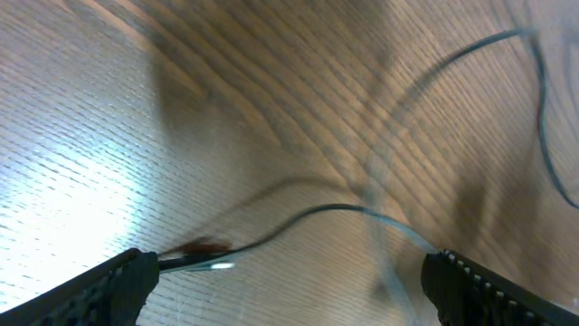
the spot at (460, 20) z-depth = 24.1 centimeters.
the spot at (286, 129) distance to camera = 20.8 centimeters.
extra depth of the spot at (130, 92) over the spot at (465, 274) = 8.9 centimeters.
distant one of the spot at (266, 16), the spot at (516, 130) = The spot at (516, 130).
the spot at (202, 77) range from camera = 17.9 centimeters.
